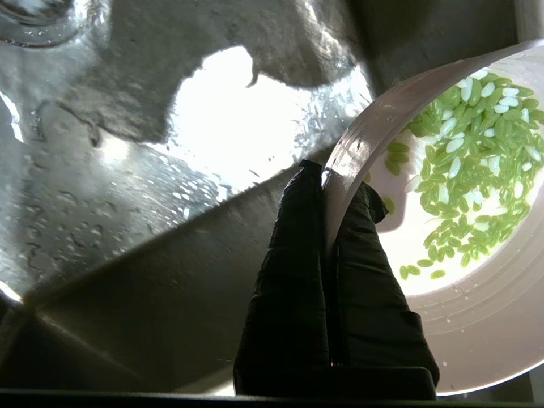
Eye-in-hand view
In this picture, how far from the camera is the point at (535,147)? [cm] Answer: 14.5 centimetres
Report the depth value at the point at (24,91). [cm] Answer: 33.5 centimetres
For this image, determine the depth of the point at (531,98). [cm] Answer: 13.4 centimetres
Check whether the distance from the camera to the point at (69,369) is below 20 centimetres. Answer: No
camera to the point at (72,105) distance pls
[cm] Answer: 34.8 centimetres
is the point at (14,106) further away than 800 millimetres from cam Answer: No
